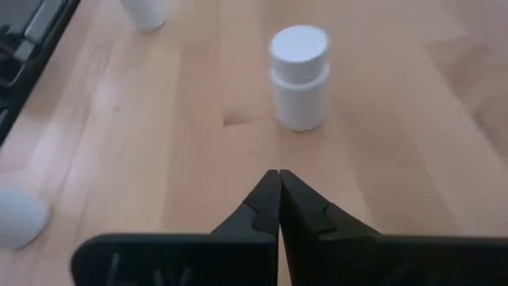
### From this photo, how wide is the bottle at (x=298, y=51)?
4 cm wide.

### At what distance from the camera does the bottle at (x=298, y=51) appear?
About 16 cm from the camera.

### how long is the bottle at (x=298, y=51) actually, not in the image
It comes to about 8 cm.

